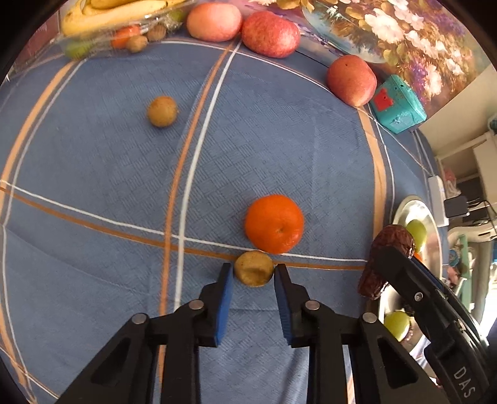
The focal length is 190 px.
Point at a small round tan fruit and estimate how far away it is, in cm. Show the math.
Position in the image: (254, 268)
Edges: (247, 286), (259, 251)
Size in pixels = sqrt((259 - 247)^2 + (286 - 251)^2) = 37 px
Actual size ≈ 2.5 cm
Distance = focal length * actual size / size in pixels = 190 * 2.5 / 37 = 12.8 cm
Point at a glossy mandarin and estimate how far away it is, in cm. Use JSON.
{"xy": [274, 224], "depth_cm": 11.3}
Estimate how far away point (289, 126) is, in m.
0.162
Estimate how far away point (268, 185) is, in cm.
14.7
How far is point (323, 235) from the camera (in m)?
0.155
